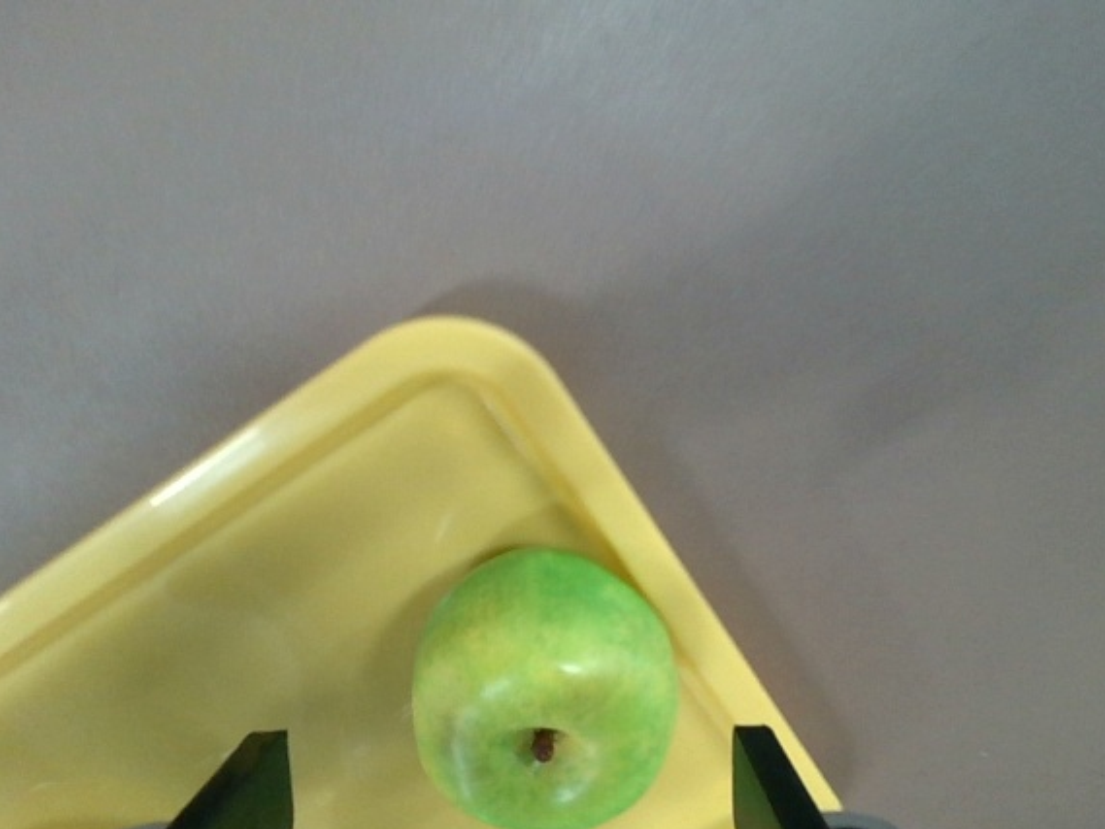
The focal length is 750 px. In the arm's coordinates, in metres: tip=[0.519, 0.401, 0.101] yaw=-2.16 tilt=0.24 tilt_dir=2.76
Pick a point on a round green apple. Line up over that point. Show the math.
Round green apple: pixel (546, 678)
Going straight down, the gripper lands at: (512, 642)
Offset right in the picture ~ 0.009 m
Offset up in the picture ~ -0.007 m
Picture right, in the arm's axes = (cos(yaw), sin(yaw)) = (cos(-2.16), sin(-2.16)) = (-0.556, -0.831)
Picture up, in the arm's axes = (-sin(yaw), cos(yaw)) = (0.831, -0.556)
Move = offset right * picture right + offset up * picture up = 0.009 * (-0.556, -0.831) + (-0.007) * (0.831, -0.556) = (-0.011, -0.004) m
Target = tip + move = (0.519, 0.401) + (-0.011, -0.004) = (0.508, 0.397) m
Length of the move = sqrt((-0.011)**2 + (-0.004)**2) = 0.012 m
Already lined up (within 0.02 m)? 0.012 < 0.02, so yes
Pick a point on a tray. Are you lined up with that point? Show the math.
Tray: pixel (261, 593)
Going straight down, the gripper lands at: (512, 642)
Offset right in the picture ~ -0.086 m
Offset up in the picture ~ -0.014 m, ignoring height (the point only appears above the landing spot because of the viewpoint)
Picture right, in the arm's axes = (cos(yaw), sin(yaw)) = (cos(-2.16), sin(-2.16)) = (-0.556, -0.831)
Picture up, in the arm's axes = (-sin(yaw), cos(yaw)) = (0.831, -0.556)
Move = offset right * picture right + offset up * picture up = -0.086 * (-0.556, -0.831) + (-0.014) * (0.831, -0.556) = (0.036, 0.079) m
Target = tip + move = (0.519, 0.401) + (0.036, 0.079) = (0.555, 0.480) m
Length of the move = sqrt(0.036**2 + 0.079**2) = 0.087 m
Lined up (within 0.02 m)? 0.087 >= 0.02, so no
